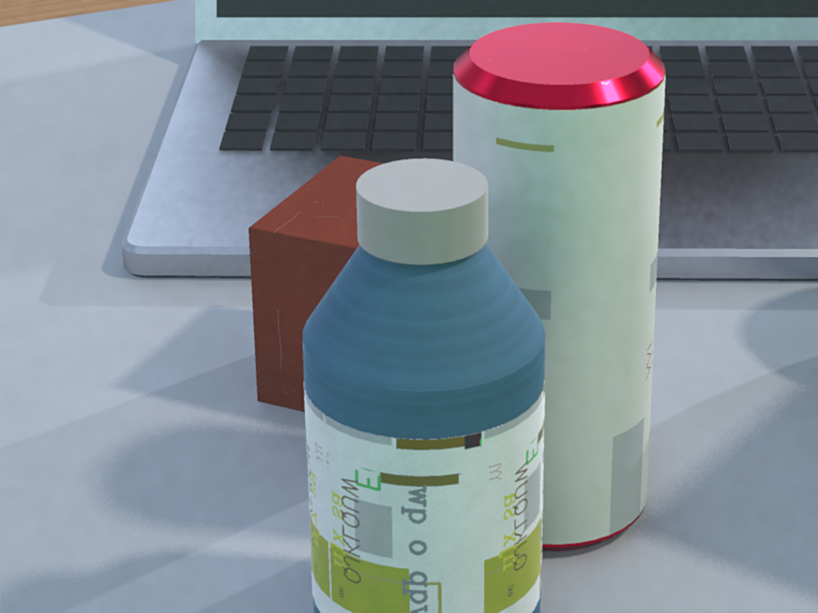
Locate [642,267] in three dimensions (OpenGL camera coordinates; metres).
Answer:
(0.059, 0.010, -0.540)

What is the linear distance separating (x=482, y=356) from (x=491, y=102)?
0.235 ft

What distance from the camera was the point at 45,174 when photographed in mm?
804

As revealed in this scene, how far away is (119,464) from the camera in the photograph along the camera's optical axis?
2.016 ft

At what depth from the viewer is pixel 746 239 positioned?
0.72 m

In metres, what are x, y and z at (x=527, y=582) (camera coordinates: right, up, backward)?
(0.029, -0.067, -0.514)

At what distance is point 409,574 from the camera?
1.629 ft

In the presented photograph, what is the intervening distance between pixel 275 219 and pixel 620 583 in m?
0.15

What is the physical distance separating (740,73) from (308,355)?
40.9cm

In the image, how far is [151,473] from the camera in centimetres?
61.0

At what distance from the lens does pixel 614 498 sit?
565 millimetres

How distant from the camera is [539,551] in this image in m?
0.52

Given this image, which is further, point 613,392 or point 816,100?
point 816,100

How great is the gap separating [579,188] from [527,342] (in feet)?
0.17

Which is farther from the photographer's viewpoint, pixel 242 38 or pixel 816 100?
pixel 242 38

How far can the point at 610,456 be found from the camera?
0.56m

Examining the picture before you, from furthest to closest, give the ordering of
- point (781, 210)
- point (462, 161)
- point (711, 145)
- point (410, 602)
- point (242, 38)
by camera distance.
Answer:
1. point (242, 38)
2. point (711, 145)
3. point (781, 210)
4. point (462, 161)
5. point (410, 602)
